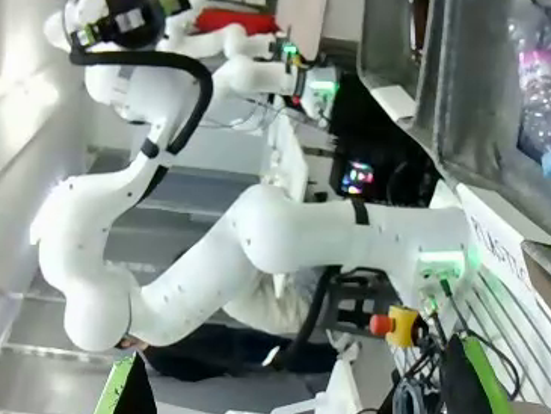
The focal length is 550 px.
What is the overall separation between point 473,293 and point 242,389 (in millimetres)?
3097

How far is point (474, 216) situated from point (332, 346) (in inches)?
130.37

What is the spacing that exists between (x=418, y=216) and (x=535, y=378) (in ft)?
1.140

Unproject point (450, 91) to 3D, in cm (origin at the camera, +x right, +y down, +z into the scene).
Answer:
(18.4, -12.3, 55.4)

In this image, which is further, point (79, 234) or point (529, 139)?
point (79, 234)

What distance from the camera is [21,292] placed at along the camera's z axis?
373.3cm

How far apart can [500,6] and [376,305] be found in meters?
2.682

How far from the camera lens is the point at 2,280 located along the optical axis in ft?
11.655

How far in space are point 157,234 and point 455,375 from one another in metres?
4.786

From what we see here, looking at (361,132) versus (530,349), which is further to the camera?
(361,132)

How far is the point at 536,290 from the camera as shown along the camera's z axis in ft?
1.436

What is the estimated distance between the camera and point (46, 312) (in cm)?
374.5

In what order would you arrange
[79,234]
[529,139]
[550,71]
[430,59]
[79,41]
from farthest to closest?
[79,234] > [79,41] > [430,59] > [529,139] > [550,71]

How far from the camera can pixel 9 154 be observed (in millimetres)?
3364

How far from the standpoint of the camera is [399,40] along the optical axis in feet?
2.805

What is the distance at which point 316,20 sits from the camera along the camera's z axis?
1802mm

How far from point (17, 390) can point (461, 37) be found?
3.490 metres

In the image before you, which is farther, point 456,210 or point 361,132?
point 361,132

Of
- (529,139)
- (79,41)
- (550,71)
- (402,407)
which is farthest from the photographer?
(402,407)

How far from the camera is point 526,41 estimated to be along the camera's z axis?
50.8 centimetres

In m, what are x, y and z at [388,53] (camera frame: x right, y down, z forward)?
(0.183, -0.251, 0.864)

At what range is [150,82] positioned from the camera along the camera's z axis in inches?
30.09

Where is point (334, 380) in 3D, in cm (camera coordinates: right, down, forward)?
(13.6, 39.9, 122.8)
